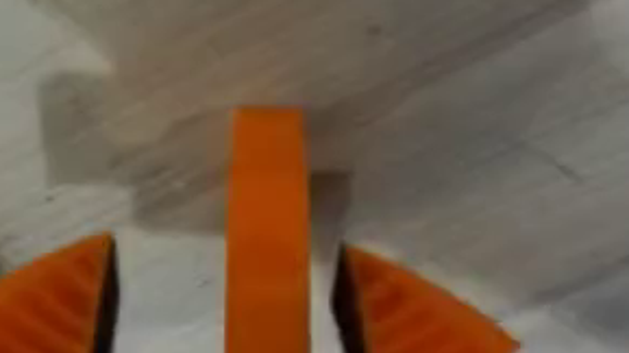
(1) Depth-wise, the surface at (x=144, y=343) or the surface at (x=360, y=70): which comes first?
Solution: the surface at (x=360, y=70)
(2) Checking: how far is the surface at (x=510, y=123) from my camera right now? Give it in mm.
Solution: approximately 245 mm
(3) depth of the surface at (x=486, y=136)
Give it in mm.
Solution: approximately 247 mm
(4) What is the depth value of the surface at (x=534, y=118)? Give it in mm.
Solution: approximately 245 mm
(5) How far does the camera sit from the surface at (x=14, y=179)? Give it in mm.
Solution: approximately 242 mm
